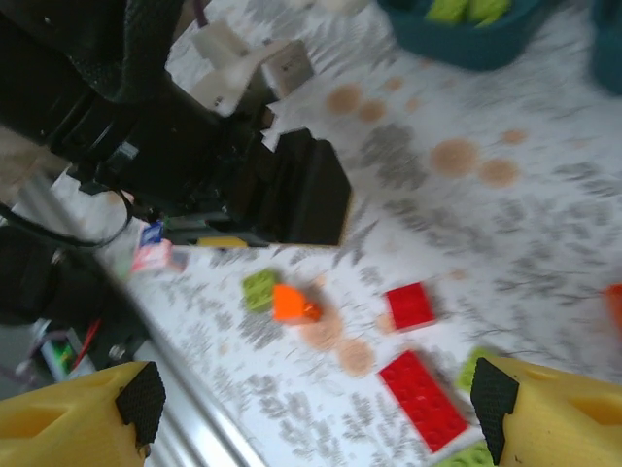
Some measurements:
Suppose the robot wants the red rectangular plastic brick at pixel (431, 411) to leave its view as fast as possible. Should it rotate the camera right or left? Answer: left
Would the red rectangular plastic brick at pixel (431, 411) sit on the left once the photo is rotated through 180 degrees? Answer: yes
